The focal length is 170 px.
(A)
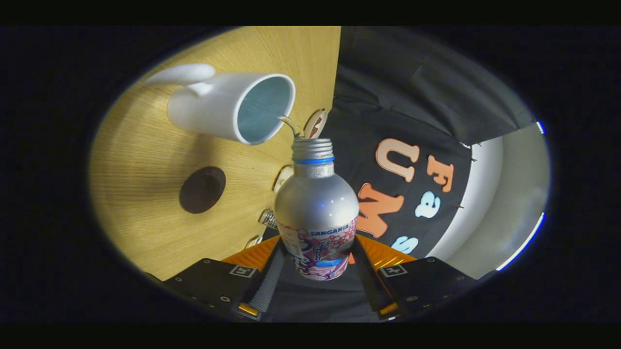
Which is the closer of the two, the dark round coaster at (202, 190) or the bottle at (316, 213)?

bottle

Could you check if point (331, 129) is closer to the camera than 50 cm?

no

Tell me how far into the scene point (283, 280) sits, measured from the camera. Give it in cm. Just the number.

68.6

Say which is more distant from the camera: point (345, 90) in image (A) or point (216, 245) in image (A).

point (345, 90) in image (A)

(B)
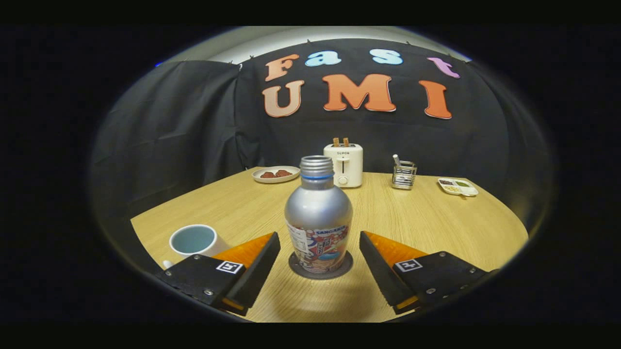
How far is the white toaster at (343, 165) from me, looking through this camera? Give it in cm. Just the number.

45.9

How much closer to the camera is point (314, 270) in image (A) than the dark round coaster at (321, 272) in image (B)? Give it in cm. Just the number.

5.0

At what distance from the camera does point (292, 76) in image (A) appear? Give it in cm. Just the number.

29.0

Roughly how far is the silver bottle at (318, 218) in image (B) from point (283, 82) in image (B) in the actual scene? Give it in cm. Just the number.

103.5

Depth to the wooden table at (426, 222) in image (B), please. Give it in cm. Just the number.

25.2

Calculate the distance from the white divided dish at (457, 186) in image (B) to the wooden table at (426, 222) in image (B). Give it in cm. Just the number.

28.8

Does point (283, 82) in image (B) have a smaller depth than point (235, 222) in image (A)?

no

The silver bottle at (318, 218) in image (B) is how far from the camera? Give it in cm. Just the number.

11.6

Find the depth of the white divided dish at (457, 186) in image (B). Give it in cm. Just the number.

38.8

